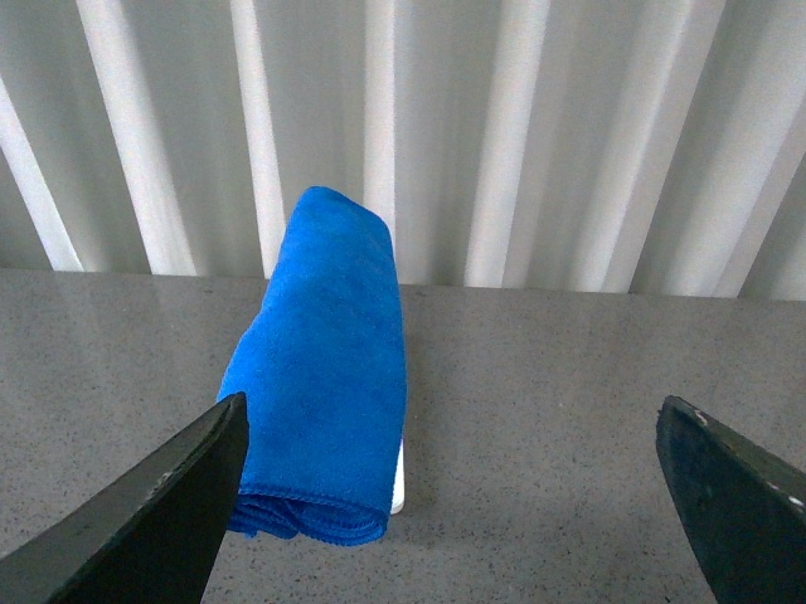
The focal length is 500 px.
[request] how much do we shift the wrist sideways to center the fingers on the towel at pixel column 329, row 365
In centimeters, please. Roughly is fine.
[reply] Left by 5 cm.
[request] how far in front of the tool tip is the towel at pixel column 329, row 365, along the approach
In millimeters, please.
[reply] 177 mm.
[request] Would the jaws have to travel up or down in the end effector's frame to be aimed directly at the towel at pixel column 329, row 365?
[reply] Down.
